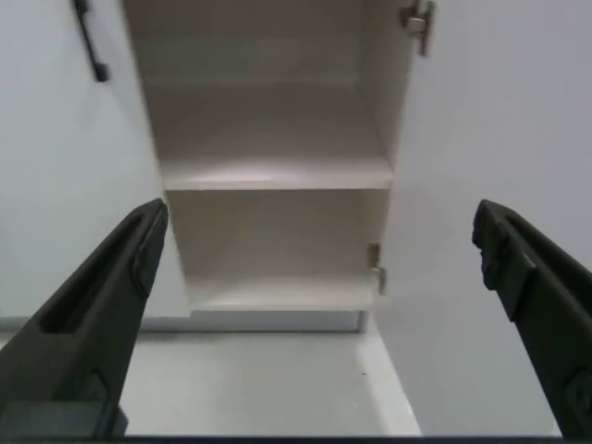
camera-to-point at 308,141 distance - 72.8 centimetres
the point at 16,36 camera distance - 49.4 centimetres
point-to-point distance the point at 16,36–the point at 336,137 - 48.9 centimetres
